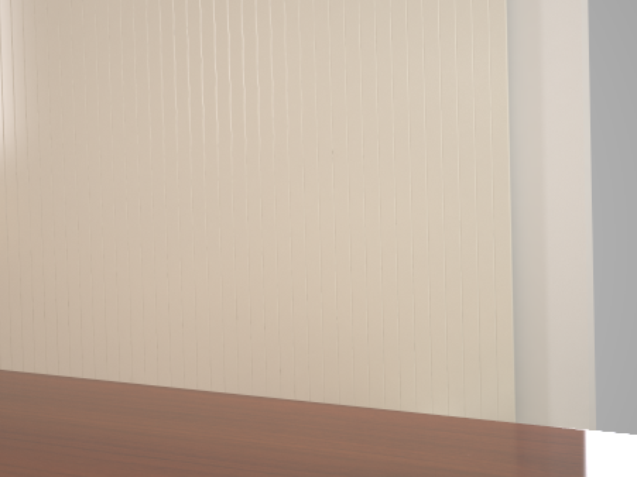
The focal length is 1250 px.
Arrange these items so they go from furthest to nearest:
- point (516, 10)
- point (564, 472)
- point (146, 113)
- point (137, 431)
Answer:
point (146, 113) → point (516, 10) → point (137, 431) → point (564, 472)

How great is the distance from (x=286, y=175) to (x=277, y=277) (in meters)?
0.34

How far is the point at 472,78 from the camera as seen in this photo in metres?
3.86

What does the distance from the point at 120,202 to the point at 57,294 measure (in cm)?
44

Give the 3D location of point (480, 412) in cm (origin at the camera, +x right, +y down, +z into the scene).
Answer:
(49, 53, 401)

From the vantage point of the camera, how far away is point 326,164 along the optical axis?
406cm

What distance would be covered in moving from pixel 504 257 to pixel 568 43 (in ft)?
2.21

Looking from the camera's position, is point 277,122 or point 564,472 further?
point 277,122

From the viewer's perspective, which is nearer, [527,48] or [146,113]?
[527,48]

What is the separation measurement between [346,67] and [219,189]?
2.00 feet

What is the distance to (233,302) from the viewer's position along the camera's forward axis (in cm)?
425

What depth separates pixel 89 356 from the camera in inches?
176

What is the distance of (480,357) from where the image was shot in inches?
157

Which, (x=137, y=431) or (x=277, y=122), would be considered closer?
(x=137, y=431)

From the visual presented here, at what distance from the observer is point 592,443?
1371 millimetres

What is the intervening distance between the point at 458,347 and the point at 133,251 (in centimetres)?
116

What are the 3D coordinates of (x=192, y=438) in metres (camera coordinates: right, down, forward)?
(-0.14, 0.22, 1.38)

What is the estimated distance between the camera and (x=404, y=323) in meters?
4.05

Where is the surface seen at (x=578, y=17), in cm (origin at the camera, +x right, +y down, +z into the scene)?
(77, -66, 380)

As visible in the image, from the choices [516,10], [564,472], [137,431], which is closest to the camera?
[564,472]

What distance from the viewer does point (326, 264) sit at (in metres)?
4.11

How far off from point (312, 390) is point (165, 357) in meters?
0.54

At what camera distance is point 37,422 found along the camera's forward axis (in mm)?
1436
